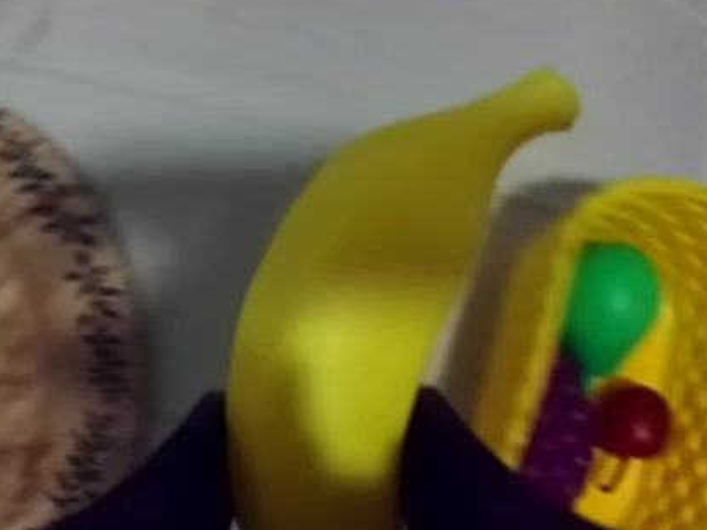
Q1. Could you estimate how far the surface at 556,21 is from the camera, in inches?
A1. About 15.9 in.

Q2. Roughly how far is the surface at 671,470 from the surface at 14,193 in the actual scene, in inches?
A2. About 16.2 in.

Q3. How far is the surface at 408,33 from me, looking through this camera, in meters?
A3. About 0.379 m.

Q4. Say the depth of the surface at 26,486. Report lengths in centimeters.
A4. About 30.4 cm.

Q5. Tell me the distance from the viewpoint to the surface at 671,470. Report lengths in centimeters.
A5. About 36.9 cm.

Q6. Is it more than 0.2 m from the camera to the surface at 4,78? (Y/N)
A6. Y.

